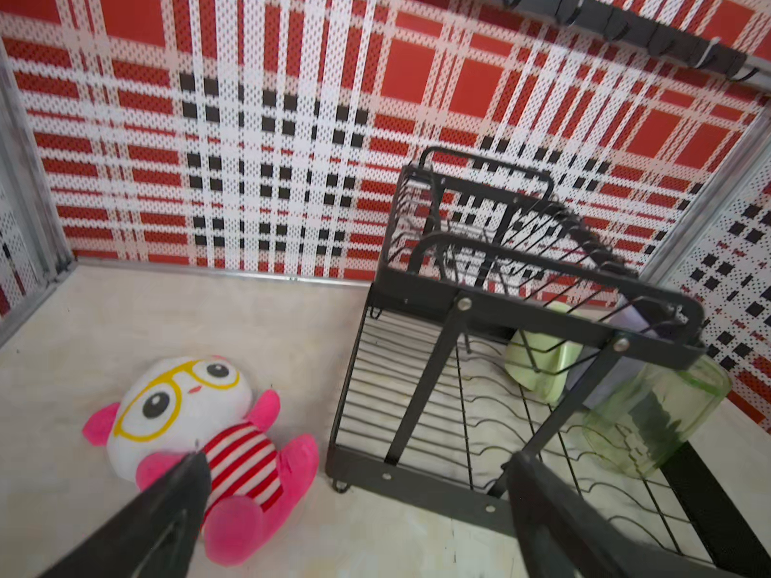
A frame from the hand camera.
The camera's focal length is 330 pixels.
For someone being photographed and looking back at this camera, is the pink plush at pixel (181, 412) on their left or right?
=> right
Suppose a robot must pull the pink plush, not push it, so it ends up further off-centre in the image. Which side of the pink plush should the gripper hold, left or right?
=> left
